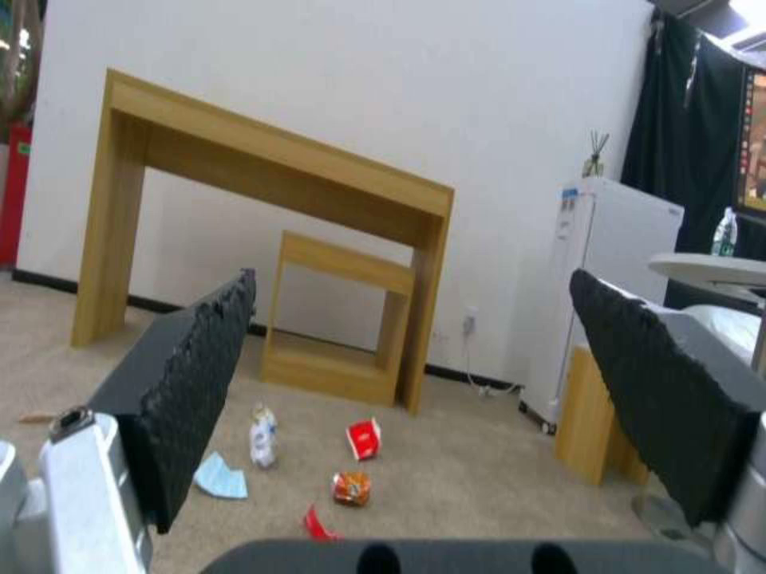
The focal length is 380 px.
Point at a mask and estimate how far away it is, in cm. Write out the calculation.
Pixel: (220, 479)
Endpoints: (212, 496), (232, 468)
Apparent span = √((232 − 212)² + (496 − 468)²) = 34 px
Actual span ≈ 7.7 cm
Distance = focal length × actual span ÷ apparent span = 380 × 7.7 ÷ 34 = 86.1 cm
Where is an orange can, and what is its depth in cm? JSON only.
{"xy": [351, 489], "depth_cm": 97.0}
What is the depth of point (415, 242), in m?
1.902
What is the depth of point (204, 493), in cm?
87.6
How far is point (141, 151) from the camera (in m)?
1.606
